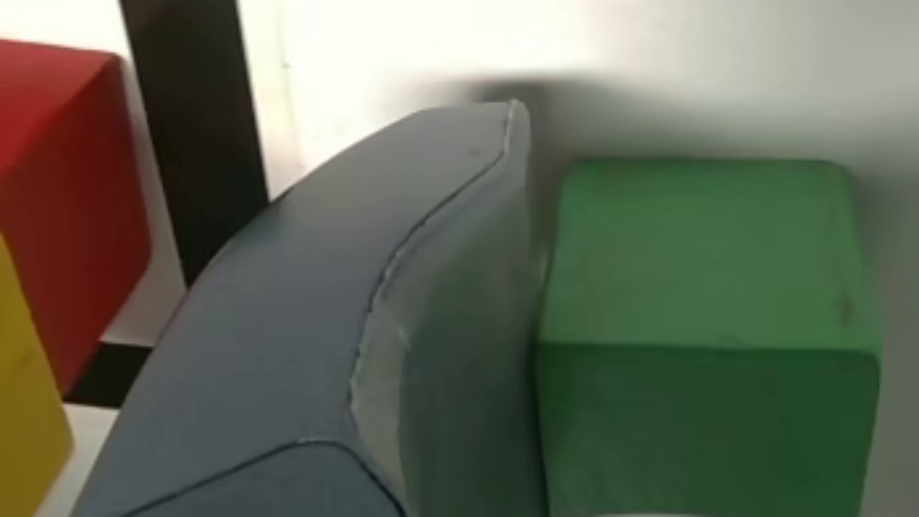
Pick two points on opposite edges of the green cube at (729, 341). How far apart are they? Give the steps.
True span: about 3.8 cm
Edges: (539, 332), (877, 349)
Span in pixels = sqrt((877 - 539)^2 + (349 - 332)^2) = 338 px
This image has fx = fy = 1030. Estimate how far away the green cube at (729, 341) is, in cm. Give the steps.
Depth = focal length * true span / span in pixels = 1030 * 3.8 / 338 = 11.6 cm
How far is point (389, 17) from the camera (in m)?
0.143
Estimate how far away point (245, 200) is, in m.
0.165
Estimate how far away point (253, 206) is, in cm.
16.5
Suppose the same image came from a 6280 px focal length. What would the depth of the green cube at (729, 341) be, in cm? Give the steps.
Depth = focal length * true span / span in pixels = 6280 * 3.8 / 338 = 70.6 cm
